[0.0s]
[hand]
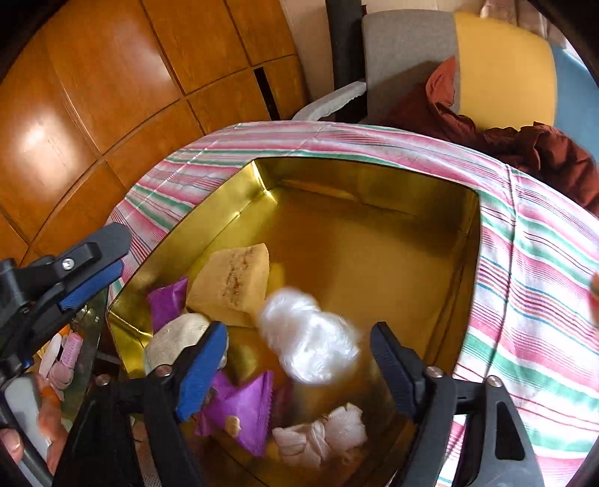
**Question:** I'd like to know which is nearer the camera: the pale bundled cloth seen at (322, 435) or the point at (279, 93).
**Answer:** Looks like the pale bundled cloth seen at (322, 435).

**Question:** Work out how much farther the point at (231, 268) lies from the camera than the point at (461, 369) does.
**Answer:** 71 mm behind.

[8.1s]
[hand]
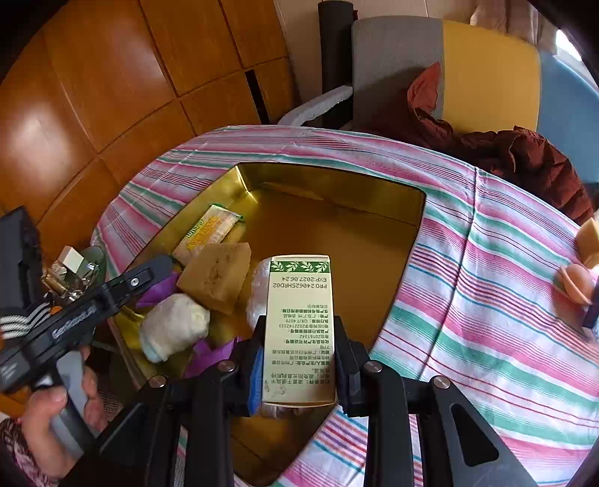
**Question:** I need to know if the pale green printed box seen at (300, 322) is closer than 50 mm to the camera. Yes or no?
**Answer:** No

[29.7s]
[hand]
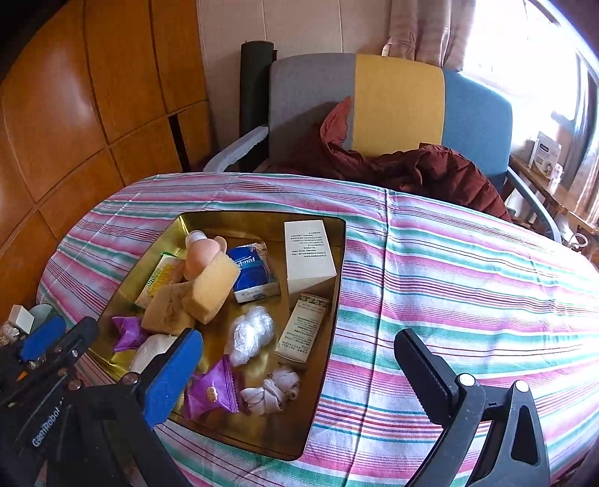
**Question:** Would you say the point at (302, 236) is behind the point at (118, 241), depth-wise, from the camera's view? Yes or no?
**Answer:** No

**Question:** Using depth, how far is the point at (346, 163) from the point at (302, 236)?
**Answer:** approx 481 mm

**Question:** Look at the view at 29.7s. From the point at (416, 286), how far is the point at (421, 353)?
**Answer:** Straight line: 225 mm.

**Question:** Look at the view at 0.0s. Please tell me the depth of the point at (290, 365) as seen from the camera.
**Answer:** About 121 mm.

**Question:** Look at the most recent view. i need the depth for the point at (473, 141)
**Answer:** Its depth is about 653 mm.

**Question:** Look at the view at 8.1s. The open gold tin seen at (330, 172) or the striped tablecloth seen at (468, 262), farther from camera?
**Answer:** The open gold tin is the more distant one.

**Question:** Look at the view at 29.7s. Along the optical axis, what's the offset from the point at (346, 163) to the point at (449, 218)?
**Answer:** Around -264 mm, I think.

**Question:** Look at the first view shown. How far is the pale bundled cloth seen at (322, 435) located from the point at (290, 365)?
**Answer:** About 46 mm apart.

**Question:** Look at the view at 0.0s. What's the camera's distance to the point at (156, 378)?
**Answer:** Estimated at 64 mm.

